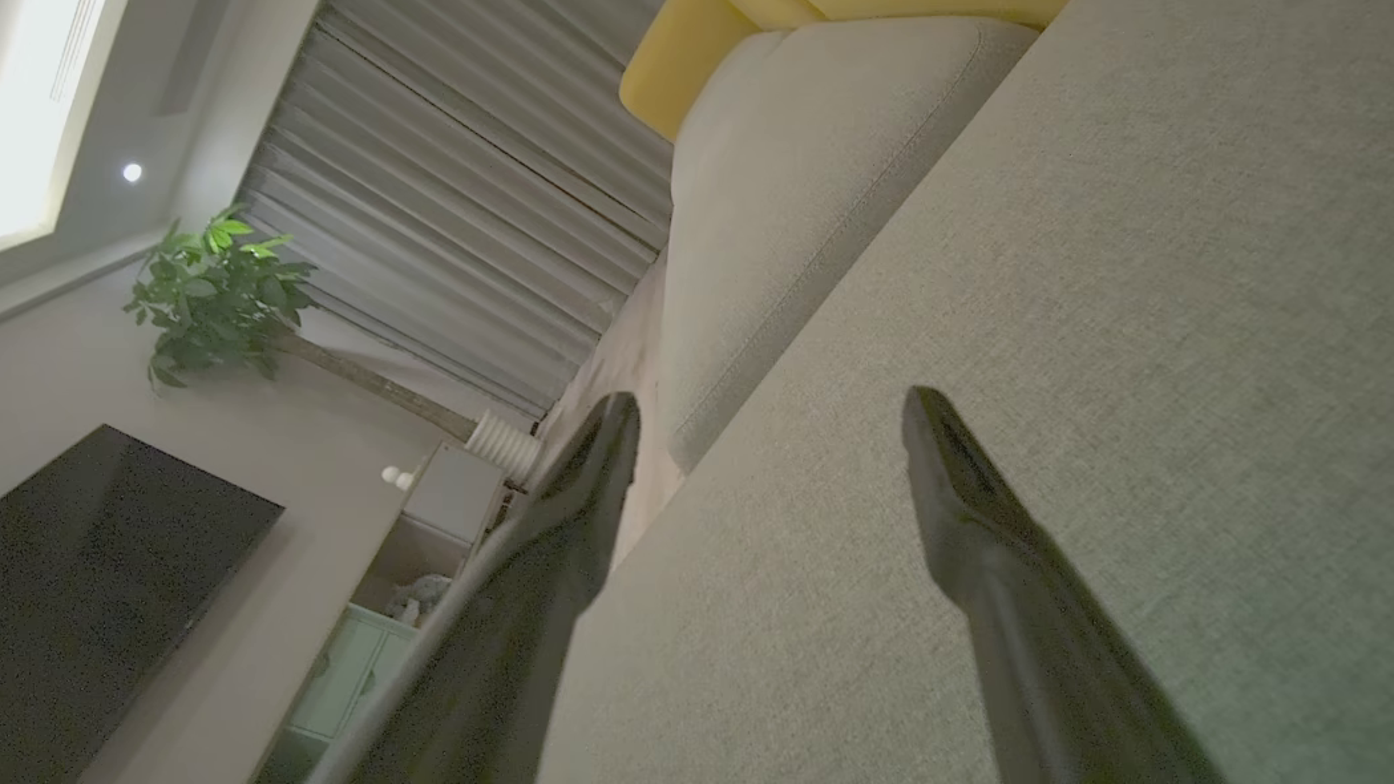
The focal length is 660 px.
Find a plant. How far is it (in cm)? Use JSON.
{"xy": [218, 293], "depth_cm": 277.6}
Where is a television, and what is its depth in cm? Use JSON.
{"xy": [57, 585], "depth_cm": 192.2}
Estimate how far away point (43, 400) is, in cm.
238.8
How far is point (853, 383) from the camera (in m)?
0.322
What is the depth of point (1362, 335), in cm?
14.9
